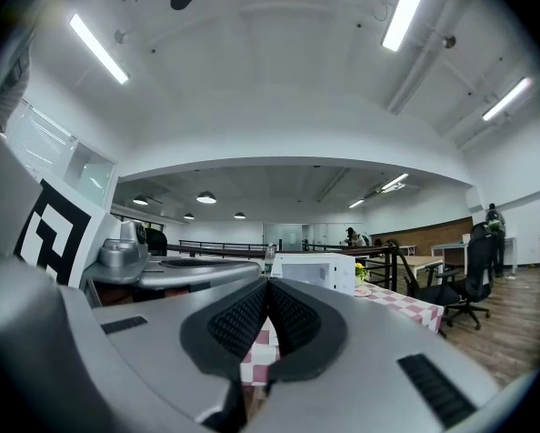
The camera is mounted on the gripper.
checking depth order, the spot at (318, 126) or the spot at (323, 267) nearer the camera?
spot at (323, 267)
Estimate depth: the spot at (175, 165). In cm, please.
176
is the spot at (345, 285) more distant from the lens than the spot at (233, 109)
No.
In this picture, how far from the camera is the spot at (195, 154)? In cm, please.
176
